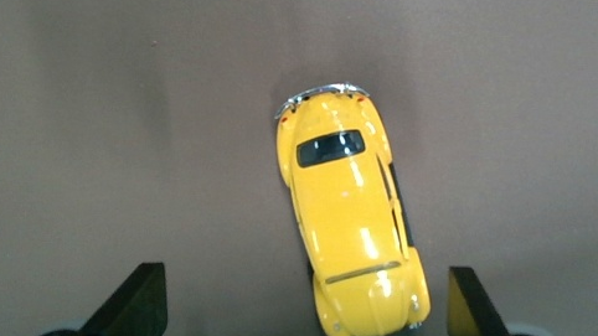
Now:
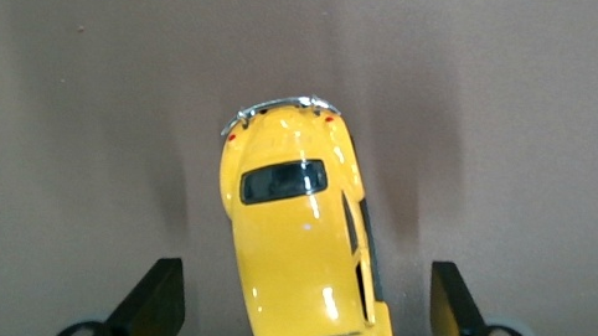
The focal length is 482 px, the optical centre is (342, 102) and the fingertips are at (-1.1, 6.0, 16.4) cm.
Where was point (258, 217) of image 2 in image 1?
[311, 176]
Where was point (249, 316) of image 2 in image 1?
[309, 255]
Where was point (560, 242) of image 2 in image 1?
[552, 189]
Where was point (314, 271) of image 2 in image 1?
[359, 215]
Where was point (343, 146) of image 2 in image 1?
[373, 121]
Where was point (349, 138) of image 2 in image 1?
[377, 114]
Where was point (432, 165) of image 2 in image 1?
[443, 132]
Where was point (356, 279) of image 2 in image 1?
[392, 220]
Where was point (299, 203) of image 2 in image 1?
[343, 164]
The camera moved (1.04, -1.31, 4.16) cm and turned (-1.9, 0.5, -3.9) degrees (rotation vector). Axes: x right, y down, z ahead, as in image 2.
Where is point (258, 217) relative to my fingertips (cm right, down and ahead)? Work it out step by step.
Same point in image 1: (311, 176)
Lens distortion: small
Corrected for the turn = (311, 176) rotated by (1.9, -0.5, 3.9) degrees = (303, 157)
Disparity in y = 157 - 217 = -60 px
Pixels from centre = 157 - 102 = 55 px
Depth = (focal length * move down - pixels from centre * move ahead) / disparity = (482 * (-1.31) - 55 * 4.16) / (-60) = (-631.42 - 228.8) / (-60) = -860.22 / (-60) = 14.3 cm
Right of the camera = (x - centre x) * depth / focal length = (258 - 342) * 14.3 / 482 = -2.5 cm
Down from the camera = (y - centre y) * depth / focal length = (217 - 102) * 14.3 / 482 = 3.4 cm
Offset = (right, down, depth) - fingertips = (-2.5, 3.4, 14.3) - (-1.1, 6.0, 16.4) = (-1.4, -2.6, -2.1) cm
Between the fingers? no
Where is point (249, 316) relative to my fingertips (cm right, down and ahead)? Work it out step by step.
Same point in image 1: (309, 255)
Lens distortion: small
Corrected for the turn = (309, 255) rotated by (1.9, -0.5, 3.9) degrees = (295, 235)
Disparity in y = 235 - 316 = -81 px
Pixels from centre = 235 - 102 = 133 px
Depth = (focal length * move down - pixels from centre * move ahead) / disparity = (482 * (-1.31) - 133 * 4.16) / (-81) = (-631.42 - 553.28) / (-81) = -1184.7 / (-81) = 14.6 cm
Right of the camera = (x - centre x) * depth / focal length = (249 - 342) * 14.6 / 482 = -2.8 cm
Down from the camera = (y - centre y) * depth / focal length = (316 - 102) * 14.6 / 482 = 6.5 cm
Offset = (right, down, depth) - fingertips = (-2.8, 6.5, 14.6) - (-1.1, 6.0, 16.4) = (-1.7, 0.5, -1.8) cm
Between the fingers? yes
